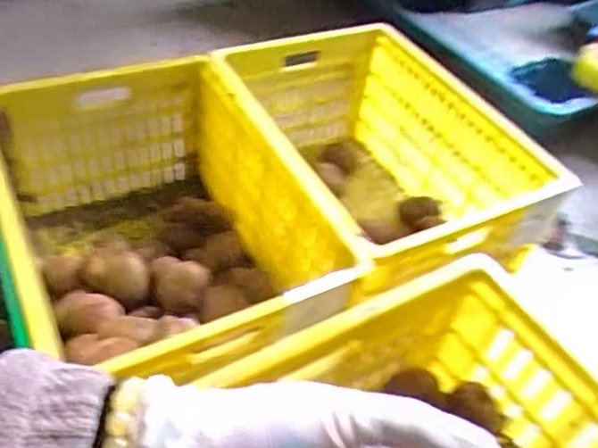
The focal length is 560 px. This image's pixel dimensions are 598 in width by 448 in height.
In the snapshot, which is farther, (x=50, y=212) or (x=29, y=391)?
(x=50, y=212)

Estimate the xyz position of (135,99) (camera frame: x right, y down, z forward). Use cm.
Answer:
(-26.0, -19.8, 89.7)

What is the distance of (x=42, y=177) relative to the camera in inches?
36.54

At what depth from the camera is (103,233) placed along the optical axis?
951 millimetres

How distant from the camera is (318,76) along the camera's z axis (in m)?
1.13

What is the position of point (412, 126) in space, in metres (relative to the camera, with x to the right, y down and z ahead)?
(0.219, -0.188, 1.084)

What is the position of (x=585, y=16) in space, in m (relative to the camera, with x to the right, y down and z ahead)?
(0.774, -0.561, 1.526)

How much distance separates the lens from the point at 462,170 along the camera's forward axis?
100.9 centimetres

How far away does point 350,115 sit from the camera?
120.2 centimetres

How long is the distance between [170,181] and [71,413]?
820 millimetres

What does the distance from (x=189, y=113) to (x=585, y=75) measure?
0.90 metres

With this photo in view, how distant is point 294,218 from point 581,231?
655 millimetres

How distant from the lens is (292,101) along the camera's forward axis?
43.53 inches

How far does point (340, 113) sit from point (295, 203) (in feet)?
1.62

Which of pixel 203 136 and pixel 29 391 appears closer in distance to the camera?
pixel 29 391

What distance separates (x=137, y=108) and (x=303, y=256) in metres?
0.35

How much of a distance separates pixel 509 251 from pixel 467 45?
715 mm

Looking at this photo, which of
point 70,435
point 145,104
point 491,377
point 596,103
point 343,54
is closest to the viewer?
point 70,435

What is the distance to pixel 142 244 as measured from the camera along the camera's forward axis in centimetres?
97.0

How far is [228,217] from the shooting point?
0.97m

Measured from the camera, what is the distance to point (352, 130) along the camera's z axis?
1.22m

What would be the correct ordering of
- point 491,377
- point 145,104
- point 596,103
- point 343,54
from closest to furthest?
point 491,377 → point 145,104 → point 343,54 → point 596,103

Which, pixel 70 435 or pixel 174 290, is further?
pixel 174 290
